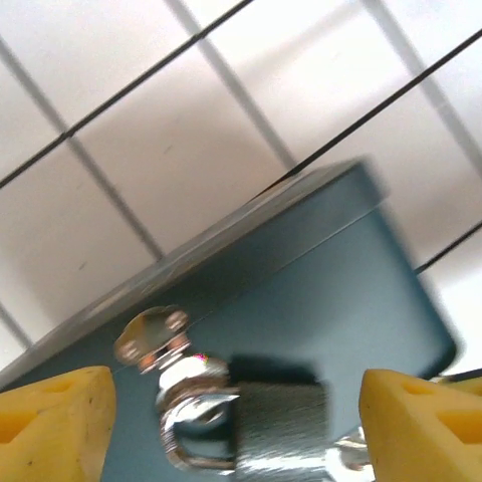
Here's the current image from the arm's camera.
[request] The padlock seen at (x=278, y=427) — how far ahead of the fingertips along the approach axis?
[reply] 11 millimetres forward.
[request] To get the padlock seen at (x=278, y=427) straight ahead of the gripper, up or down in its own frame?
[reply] Down.
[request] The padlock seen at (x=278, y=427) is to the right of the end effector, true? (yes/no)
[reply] Yes
